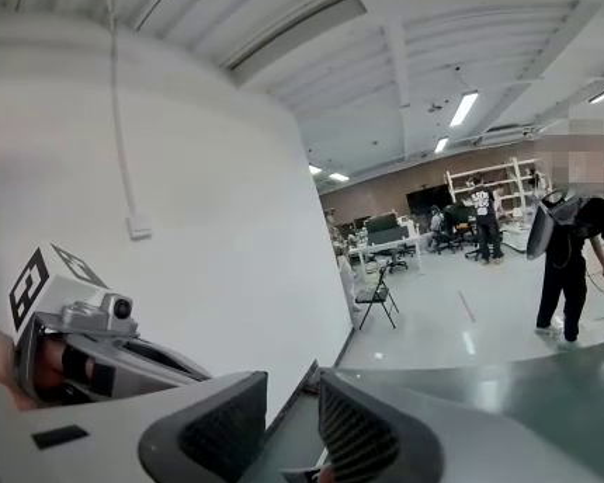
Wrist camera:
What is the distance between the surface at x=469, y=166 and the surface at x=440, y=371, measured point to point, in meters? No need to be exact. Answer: About 5.6 meters
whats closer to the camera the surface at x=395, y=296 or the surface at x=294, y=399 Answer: The surface at x=294, y=399
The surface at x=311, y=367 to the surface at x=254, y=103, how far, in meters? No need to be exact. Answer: About 2.3 meters
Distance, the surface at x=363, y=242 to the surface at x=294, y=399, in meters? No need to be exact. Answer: About 3.6 meters
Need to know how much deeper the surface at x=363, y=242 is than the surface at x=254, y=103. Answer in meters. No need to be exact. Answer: About 2.7 meters
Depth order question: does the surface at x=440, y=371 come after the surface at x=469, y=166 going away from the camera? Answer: No
